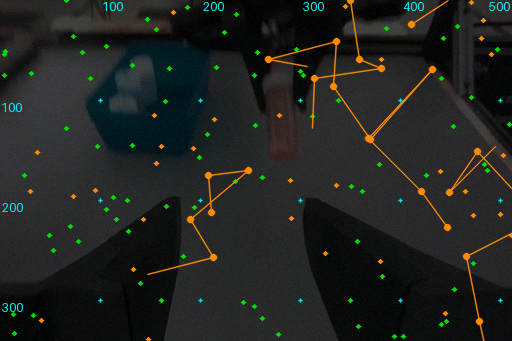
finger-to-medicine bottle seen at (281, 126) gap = 15.2 cm
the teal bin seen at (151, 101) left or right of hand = left
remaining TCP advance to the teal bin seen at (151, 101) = 40.3 cm
